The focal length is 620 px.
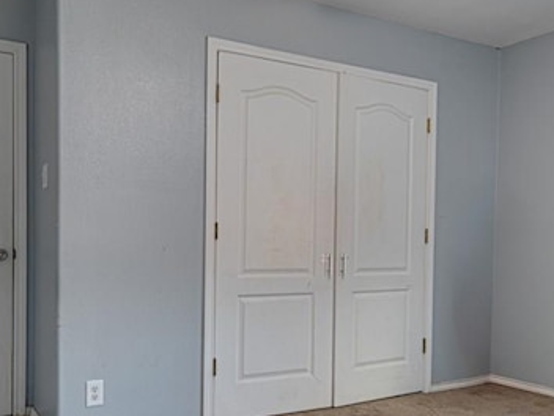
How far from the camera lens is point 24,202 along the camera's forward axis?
3530mm

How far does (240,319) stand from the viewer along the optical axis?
3377 mm

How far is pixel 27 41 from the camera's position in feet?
11.8

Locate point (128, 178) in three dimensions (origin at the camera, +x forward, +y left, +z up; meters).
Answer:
(3.10, 0.72, 0.14)

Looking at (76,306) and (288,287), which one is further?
(288,287)

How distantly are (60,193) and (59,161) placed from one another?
148mm

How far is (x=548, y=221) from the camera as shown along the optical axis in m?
3.98

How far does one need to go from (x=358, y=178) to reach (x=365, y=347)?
105cm

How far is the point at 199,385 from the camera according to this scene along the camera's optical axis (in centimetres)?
324

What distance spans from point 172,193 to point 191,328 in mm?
708

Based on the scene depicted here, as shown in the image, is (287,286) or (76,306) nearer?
(76,306)

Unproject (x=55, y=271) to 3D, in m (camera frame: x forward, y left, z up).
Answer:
(2.97, 1.04, -0.30)

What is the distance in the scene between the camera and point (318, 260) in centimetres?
362

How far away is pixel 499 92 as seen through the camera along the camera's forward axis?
14.4 ft

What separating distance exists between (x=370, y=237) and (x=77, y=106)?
185cm

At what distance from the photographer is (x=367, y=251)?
12.5 ft

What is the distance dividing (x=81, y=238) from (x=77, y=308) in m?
0.33

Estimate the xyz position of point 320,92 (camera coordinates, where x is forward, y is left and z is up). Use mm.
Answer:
(3661, -257, 671)

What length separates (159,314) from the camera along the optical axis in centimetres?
315

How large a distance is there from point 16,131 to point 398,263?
2.38 meters
